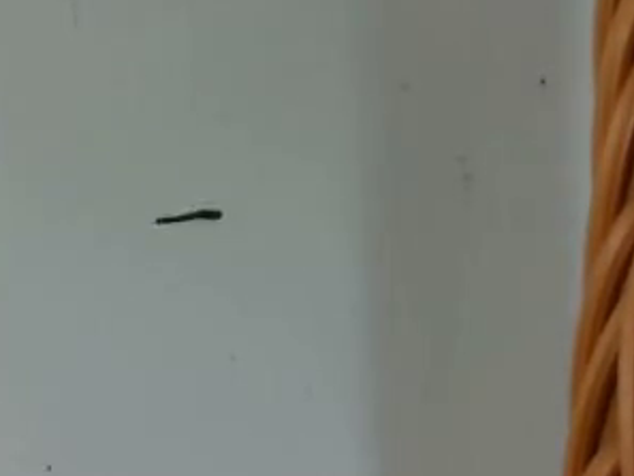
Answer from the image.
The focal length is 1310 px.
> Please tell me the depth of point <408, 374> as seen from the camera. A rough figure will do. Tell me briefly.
It's about 30 centimetres away.
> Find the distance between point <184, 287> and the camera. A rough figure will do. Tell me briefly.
26 centimetres or so.
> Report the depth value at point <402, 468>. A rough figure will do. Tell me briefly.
30 centimetres from the camera.
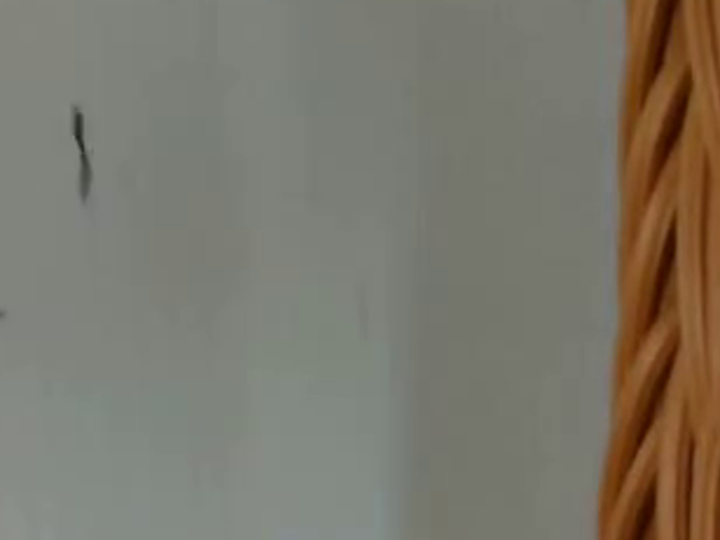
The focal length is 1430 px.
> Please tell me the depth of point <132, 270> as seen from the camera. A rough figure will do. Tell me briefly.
It's about 22 centimetres away.
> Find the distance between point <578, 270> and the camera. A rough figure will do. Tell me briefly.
27 centimetres or so.
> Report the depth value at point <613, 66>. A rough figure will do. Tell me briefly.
27 centimetres from the camera.
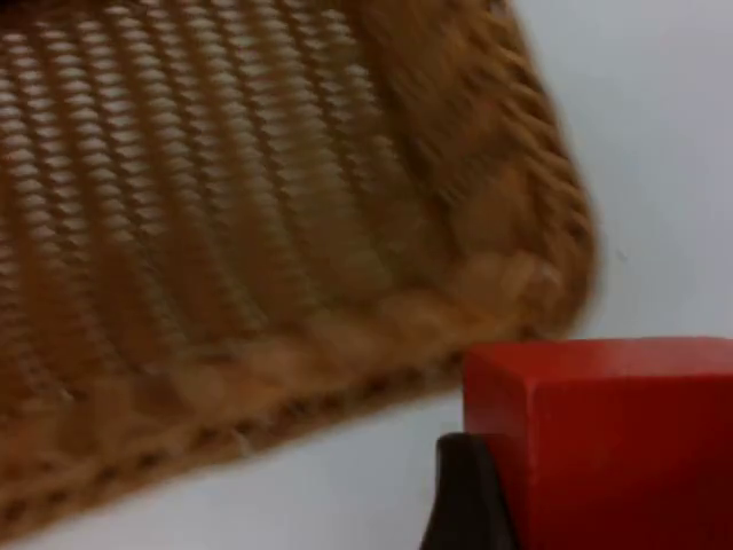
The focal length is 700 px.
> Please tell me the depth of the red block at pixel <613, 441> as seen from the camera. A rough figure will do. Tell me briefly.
It's about 8 centimetres away.
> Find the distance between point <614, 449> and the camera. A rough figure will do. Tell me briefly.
8 centimetres or so.
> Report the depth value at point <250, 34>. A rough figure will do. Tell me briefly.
37 centimetres from the camera.
